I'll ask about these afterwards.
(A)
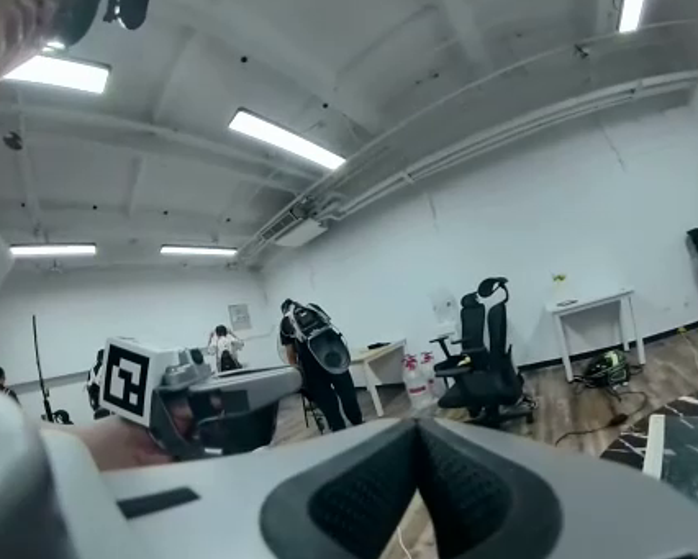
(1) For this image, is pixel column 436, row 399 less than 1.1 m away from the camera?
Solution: No
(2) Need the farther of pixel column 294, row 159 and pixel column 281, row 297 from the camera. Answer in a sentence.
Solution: Of pixel column 294, row 159 and pixel column 281, row 297, the more distant from the viewpoint is pixel column 281, row 297.
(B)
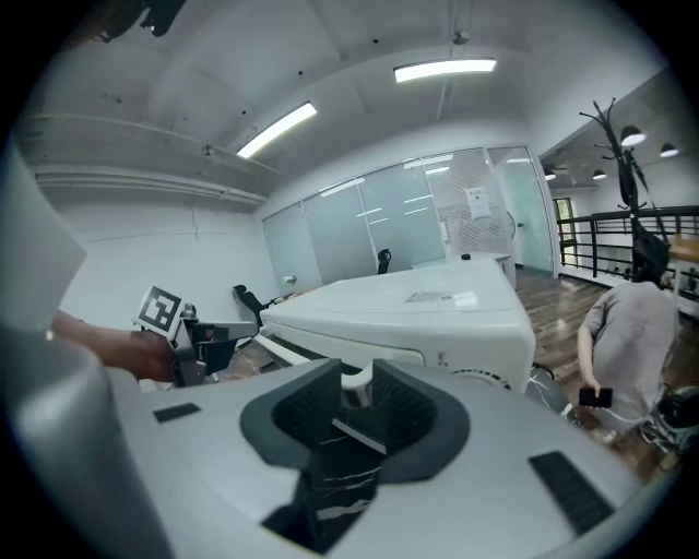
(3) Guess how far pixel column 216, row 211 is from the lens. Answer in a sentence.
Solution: The estimated depth of pixel column 216, row 211 from the camera is 2.44 m.
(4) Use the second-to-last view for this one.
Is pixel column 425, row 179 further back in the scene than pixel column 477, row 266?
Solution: Yes
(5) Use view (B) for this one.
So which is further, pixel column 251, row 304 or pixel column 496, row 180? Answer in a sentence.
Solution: Comparing pixel column 496, row 180 and pixel column 251, row 304, the more distant object is pixel column 251, row 304.
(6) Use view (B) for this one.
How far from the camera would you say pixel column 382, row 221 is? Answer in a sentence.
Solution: The distance between the lens and pixel column 382, row 221 is 2.56 m.
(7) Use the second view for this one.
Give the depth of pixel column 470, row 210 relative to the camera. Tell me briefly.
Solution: The depth of pixel column 470, row 210 is 2.14 m.
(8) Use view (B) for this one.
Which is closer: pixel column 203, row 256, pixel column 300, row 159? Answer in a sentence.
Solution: Of pixel column 203, row 256 and pixel column 300, row 159, the camera is closer to pixel column 203, row 256.
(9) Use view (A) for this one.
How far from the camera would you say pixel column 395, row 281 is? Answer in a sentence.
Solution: The range from the camera to pixel column 395, row 281 is 3.61 m.
